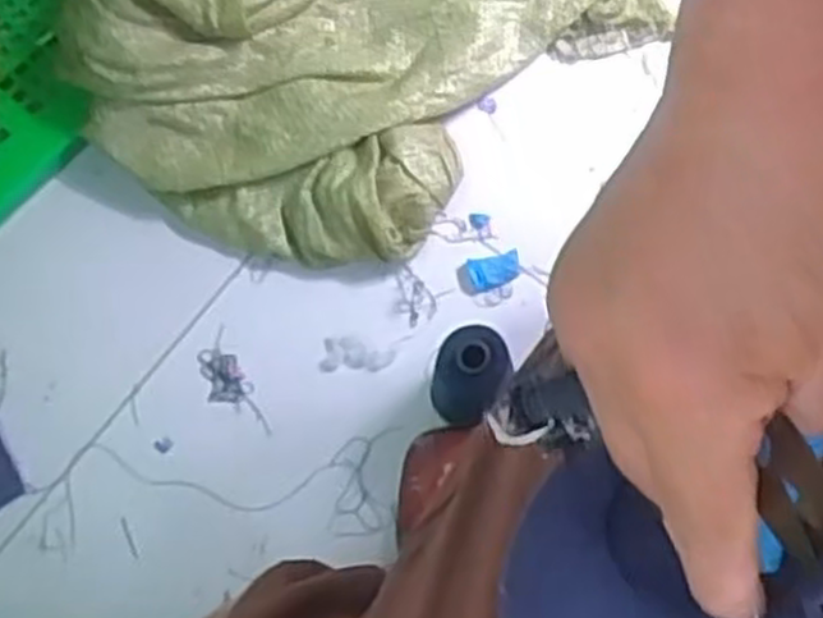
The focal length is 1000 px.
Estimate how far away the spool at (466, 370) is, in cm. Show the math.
Opposite edges: (471, 324), (471, 427)
Real size ~ 7.6 cm
Size in pixels = 427 - 324 = 103 px
Distance = focal length * real size / size in pixels = 1000 * 7.6 / 103 = 73.8 cm
